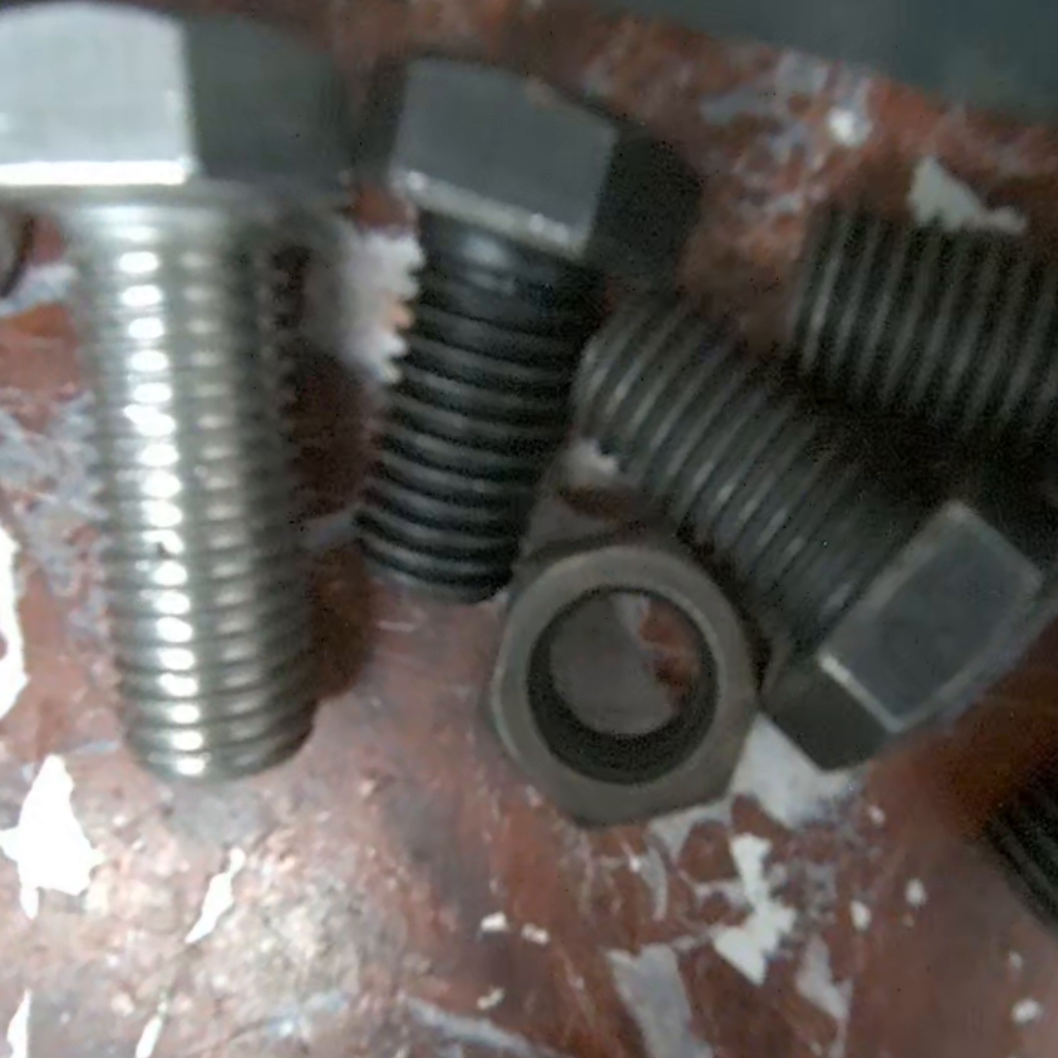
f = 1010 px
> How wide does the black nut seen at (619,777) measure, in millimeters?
20 millimeters
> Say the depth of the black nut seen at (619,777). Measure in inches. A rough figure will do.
3 inches
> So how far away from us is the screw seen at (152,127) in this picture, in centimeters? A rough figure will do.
6 centimeters
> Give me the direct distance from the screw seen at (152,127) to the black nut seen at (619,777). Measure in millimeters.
52 millimeters
